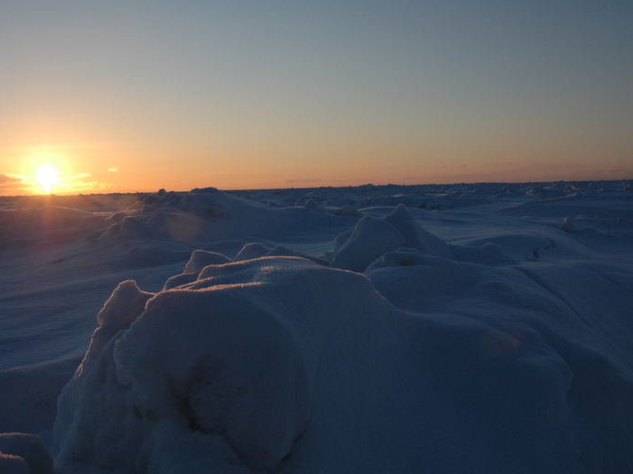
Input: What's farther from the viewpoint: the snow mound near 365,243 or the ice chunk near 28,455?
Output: The snow mound
